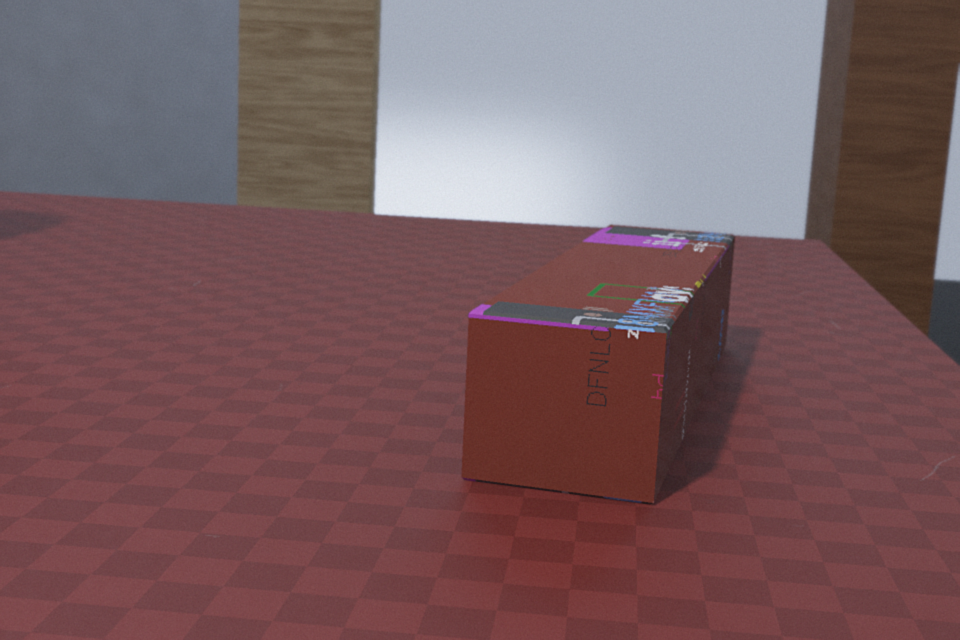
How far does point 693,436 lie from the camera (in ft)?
1.171

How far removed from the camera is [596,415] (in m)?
0.299

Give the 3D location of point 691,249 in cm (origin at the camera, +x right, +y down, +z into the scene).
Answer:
(6.8, -2.3, 42.0)

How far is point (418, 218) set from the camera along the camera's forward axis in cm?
80.1

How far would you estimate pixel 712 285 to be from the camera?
0.394 m

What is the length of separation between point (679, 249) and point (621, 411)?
5.25 inches

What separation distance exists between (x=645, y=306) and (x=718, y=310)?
0.376 ft

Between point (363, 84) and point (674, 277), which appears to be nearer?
point (674, 277)

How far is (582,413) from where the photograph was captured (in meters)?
0.299

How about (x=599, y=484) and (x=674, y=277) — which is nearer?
(x=599, y=484)

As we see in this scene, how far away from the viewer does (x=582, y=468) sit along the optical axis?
0.990 ft

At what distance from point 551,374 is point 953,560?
0.095m

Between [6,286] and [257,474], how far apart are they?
10.23 inches

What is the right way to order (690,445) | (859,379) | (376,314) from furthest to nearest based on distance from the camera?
(376,314), (859,379), (690,445)

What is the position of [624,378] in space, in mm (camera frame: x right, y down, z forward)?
(33, 13, 295)

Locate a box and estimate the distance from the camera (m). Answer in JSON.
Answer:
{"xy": [597, 363], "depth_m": 0.296}

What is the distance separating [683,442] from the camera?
1.151 ft

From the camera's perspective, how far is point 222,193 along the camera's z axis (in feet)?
15.197
